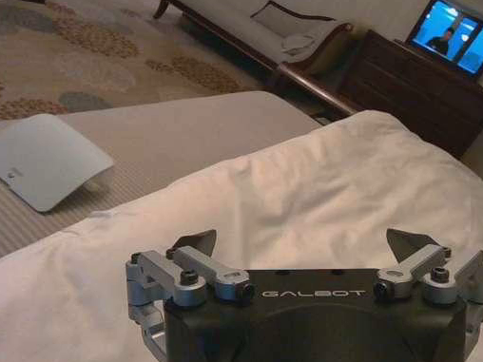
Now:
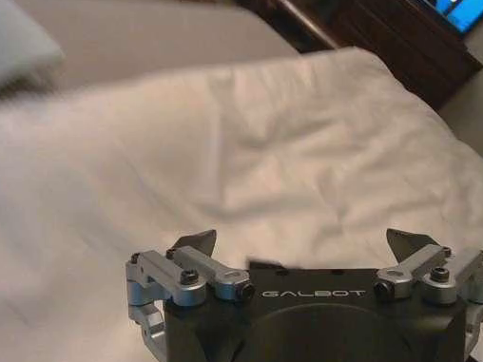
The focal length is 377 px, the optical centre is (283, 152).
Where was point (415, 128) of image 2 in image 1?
[432, 178]
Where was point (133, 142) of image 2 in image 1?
[173, 235]
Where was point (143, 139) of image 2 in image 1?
[180, 232]
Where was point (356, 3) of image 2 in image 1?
[366, 63]
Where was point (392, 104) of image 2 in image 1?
[406, 159]
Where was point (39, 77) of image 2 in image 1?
[96, 185]
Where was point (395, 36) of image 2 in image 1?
[409, 87]
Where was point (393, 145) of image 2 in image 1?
[407, 200]
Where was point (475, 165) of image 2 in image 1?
out of view
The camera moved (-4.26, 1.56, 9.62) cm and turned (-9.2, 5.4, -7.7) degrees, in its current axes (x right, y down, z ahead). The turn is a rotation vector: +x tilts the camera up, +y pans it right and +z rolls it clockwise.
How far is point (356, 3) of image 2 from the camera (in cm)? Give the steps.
In image 1: (366, 63)
Lens distortion: small
Without the rotation = (366, 63) rotated by (9.2, -5.4, 7.7) degrees = (348, 9)
Disparity in x = 348 - 356 = -8 px, too small to triangulate
Estimated depth ≈ 285.2 cm
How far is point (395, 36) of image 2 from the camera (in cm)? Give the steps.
In image 1: (409, 87)
Lens distortion: small
Without the rotation = (409, 87) rotated by (9.2, -5.4, 7.7) degrees = (386, 41)
Disparity in x = 386 - 395 = -9 px, too small to triangulate
Estimated depth ≈ 282.1 cm
